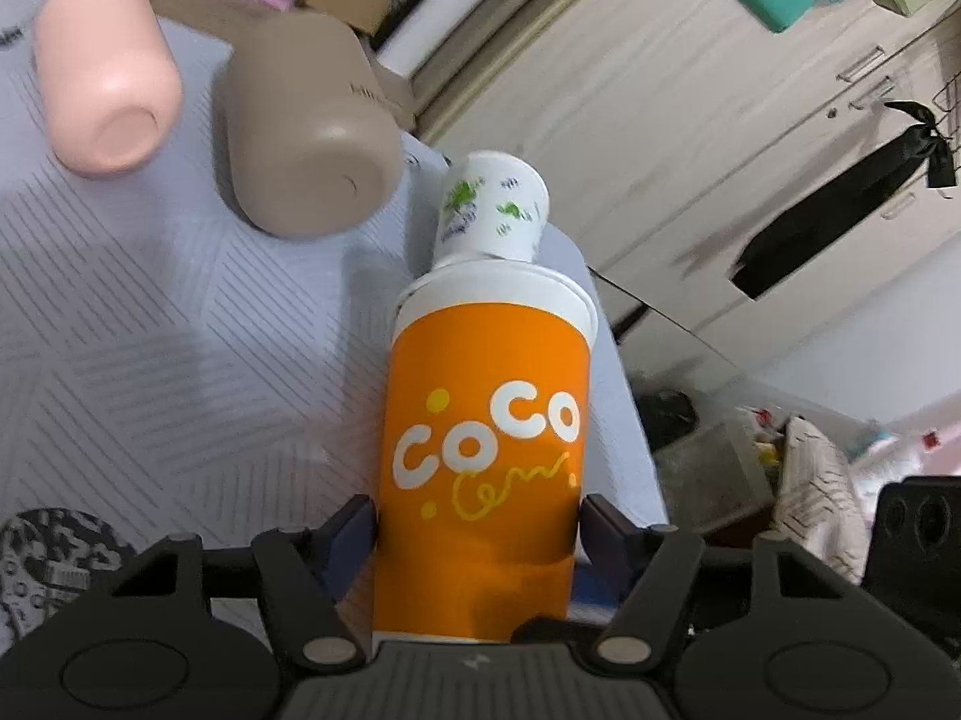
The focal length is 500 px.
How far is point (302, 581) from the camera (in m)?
0.078
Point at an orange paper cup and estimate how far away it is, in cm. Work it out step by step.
Position in the image: (484, 438)
Edge pixels: (382, 446), (583, 465)
Size in pixels = √((583 - 382)² + (465 - 446)²) = 202 px
Real size ≈ 6.2 cm
Distance = focal length × real size / size in pixels = 500 × 6.2 / 202 = 15.3 cm
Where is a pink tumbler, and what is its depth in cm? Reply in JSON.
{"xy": [110, 84], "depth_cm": 11.6}
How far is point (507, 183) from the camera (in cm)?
25.6
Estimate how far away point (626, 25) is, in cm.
44.3
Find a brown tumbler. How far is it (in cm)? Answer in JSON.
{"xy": [316, 154], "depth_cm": 16.4}
